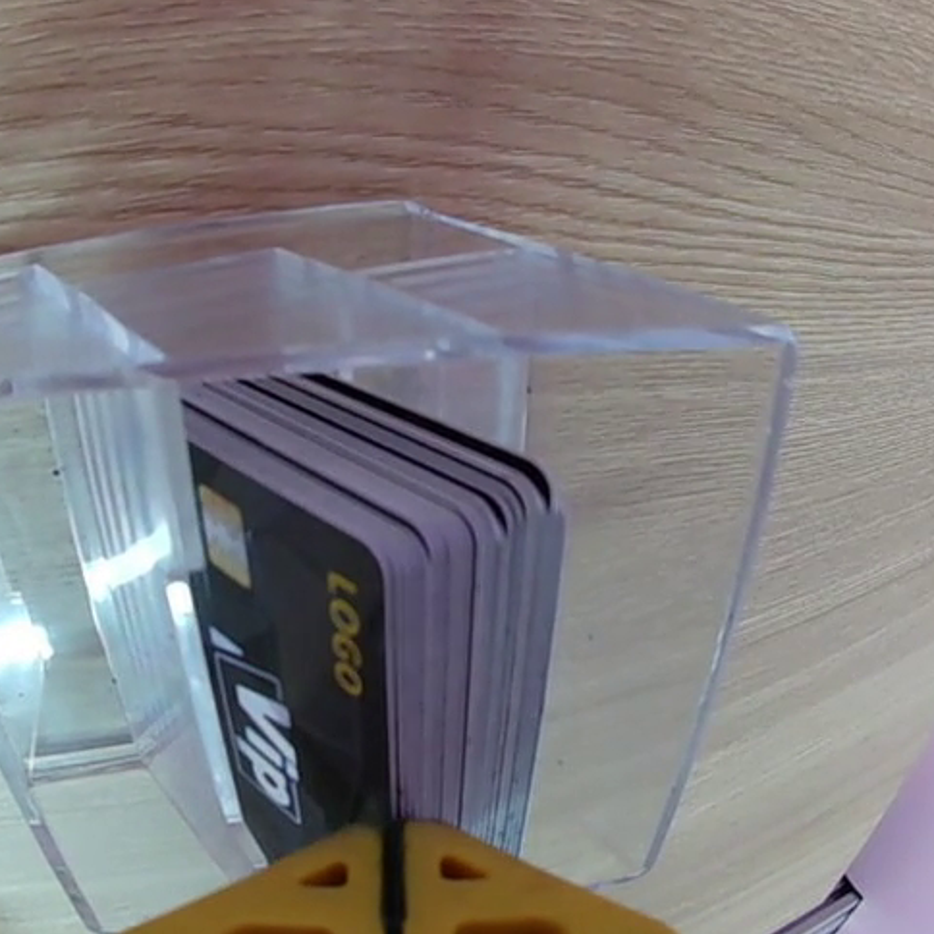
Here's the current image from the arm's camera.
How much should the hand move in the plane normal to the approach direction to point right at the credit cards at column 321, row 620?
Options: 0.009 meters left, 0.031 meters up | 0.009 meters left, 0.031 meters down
0.009 meters left, 0.031 meters up
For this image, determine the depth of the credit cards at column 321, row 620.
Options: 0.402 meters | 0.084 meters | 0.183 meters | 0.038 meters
0.084 meters
